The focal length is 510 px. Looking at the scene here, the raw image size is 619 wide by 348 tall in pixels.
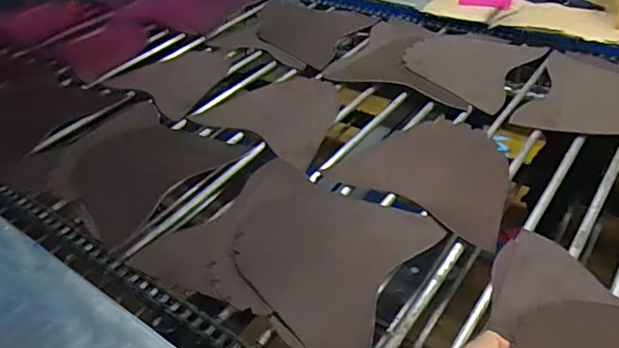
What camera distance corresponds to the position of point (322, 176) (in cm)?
74.6

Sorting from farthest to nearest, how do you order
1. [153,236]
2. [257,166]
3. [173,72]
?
[173,72] → [257,166] → [153,236]

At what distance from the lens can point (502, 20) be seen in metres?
1.031

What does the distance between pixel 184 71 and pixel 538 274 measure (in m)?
0.771

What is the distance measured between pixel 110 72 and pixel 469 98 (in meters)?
0.714

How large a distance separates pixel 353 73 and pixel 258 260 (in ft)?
1.608

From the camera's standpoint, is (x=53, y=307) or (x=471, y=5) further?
(x=471, y=5)

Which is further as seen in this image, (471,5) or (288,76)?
(471,5)

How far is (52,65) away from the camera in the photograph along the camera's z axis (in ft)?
3.670

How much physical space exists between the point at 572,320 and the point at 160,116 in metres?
0.688

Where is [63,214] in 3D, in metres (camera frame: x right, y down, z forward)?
(-0.350, 0.057, 0.724)

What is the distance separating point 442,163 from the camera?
0.747 metres

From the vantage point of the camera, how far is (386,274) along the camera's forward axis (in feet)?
1.927

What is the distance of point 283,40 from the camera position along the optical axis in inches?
43.01

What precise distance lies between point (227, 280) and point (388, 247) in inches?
7.70

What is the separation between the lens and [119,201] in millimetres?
744

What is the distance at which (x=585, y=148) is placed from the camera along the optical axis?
0.744 meters

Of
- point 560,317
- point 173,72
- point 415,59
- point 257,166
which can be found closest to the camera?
point 560,317

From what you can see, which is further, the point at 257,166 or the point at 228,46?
the point at 228,46

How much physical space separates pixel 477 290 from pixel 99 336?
1.348 feet

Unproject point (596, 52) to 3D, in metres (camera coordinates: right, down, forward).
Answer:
(0.524, -0.223, 0.932)

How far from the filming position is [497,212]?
657 millimetres

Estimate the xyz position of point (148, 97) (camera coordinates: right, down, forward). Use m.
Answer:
(-0.293, -0.139, 0.930)
